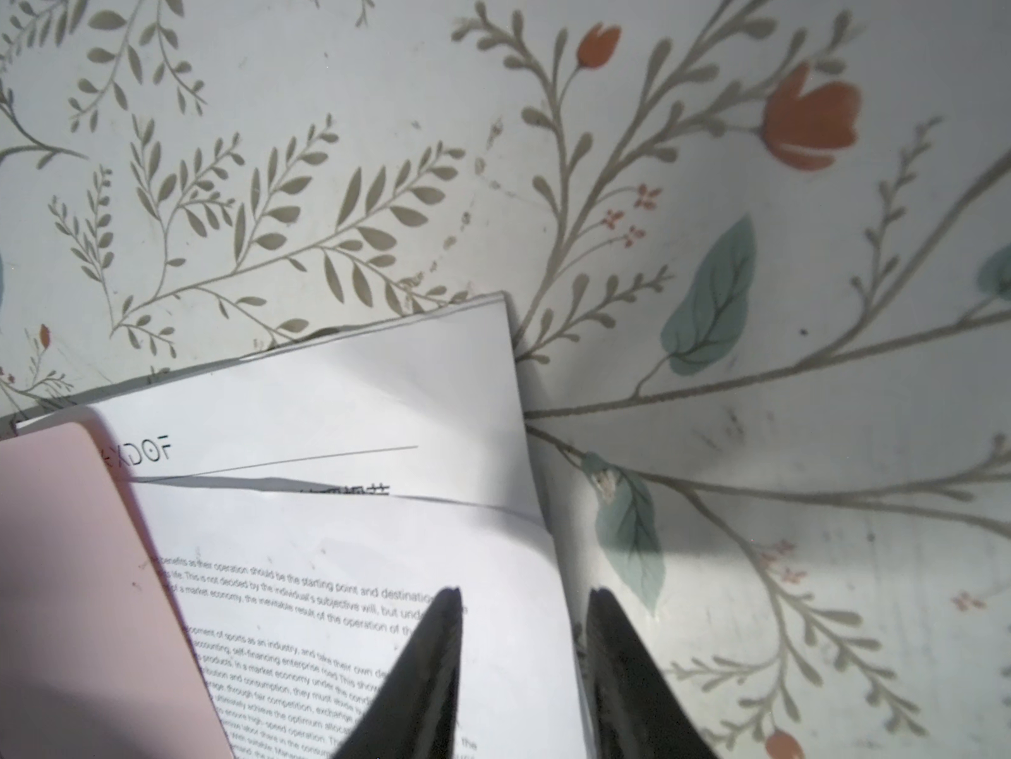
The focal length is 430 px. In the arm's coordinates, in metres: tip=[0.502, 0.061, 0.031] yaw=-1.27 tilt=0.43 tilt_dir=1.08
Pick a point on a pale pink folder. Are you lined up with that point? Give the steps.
Pale pink folder: pixel (60, 628)
Going straight down, the gripper lands at: (543, 561)
Error right in the picture ≈ -0.228 m
Error up in the picture ≈ -0.076 m
Picture right, in the arm's axes = (cos(yaw), sin(yaw)) = (cos(-1.27), sin(-1.27)) = (0.296, -0.955)
Picture up, in the arm's axes = (-sin(yaw), cos(yaw)) = (0.955, 0.296)
Move = error right × picture right + error up × picture up = -0.228 × (0.296, -0.955) + (-0.076) × (0.955, 0.296) = (-0.140, 0.195) m
Goal = tip + move = (0.502, 0.061) + (-0.140, 0.195) = (0.362, 0.256) m
Distance to move = √((-0.140)² + 0.195²) = 0.240 m
Lined up (within 0.02 m)? 0.240 ≥ 0.02, so no
